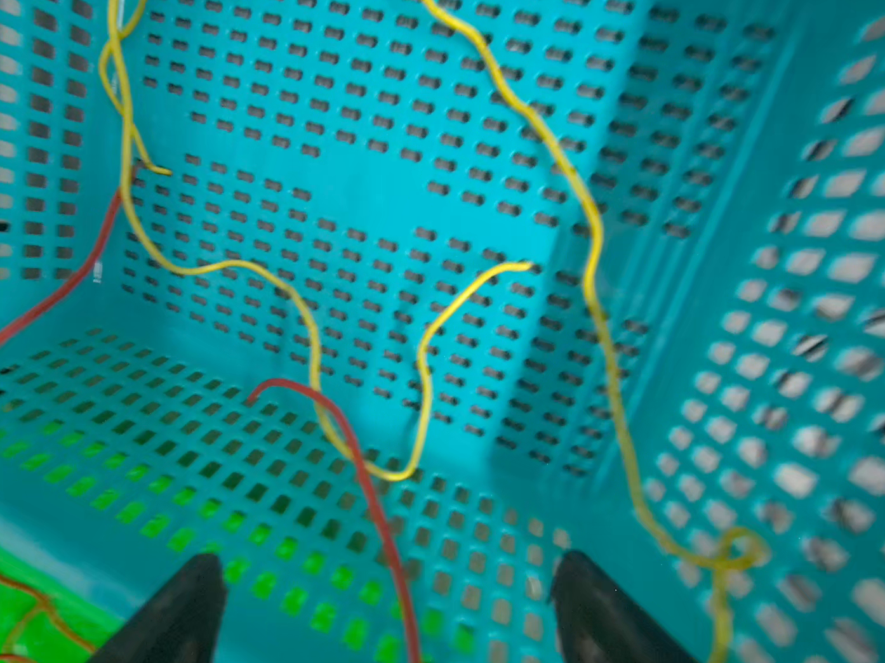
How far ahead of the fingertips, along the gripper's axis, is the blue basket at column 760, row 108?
9.6 cm or so.
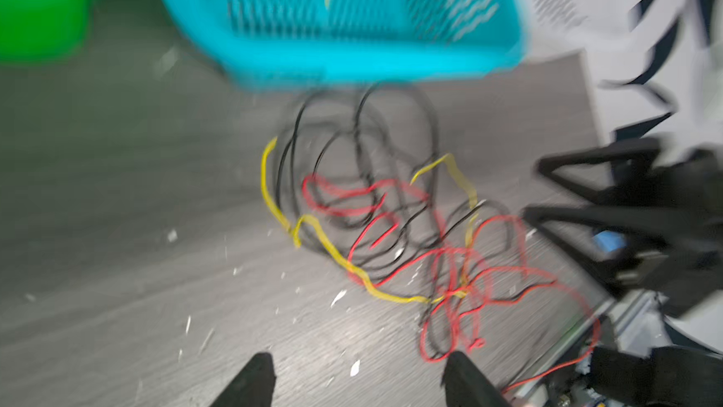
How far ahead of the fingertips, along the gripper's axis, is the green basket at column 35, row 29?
8.9 cm or so.
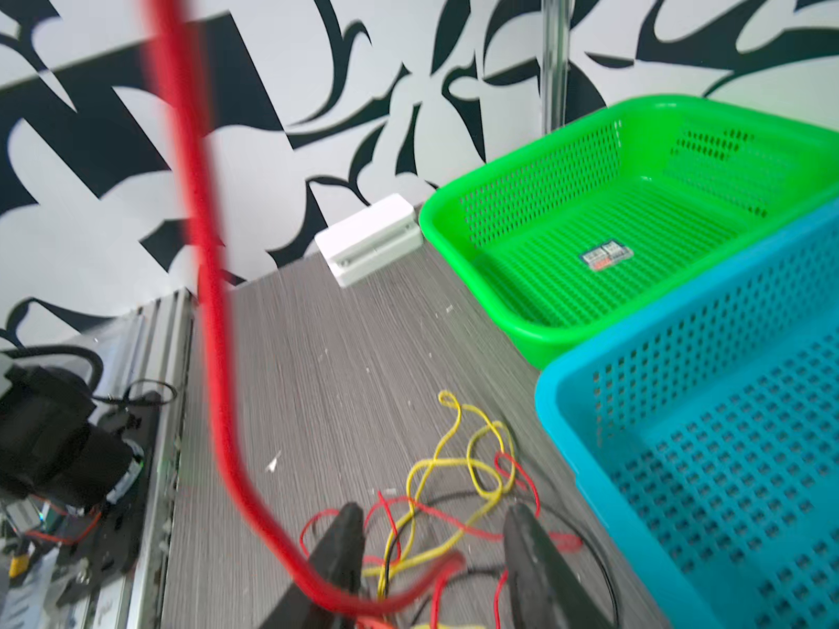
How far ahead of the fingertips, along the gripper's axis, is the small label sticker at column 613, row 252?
34.6 cm or so.
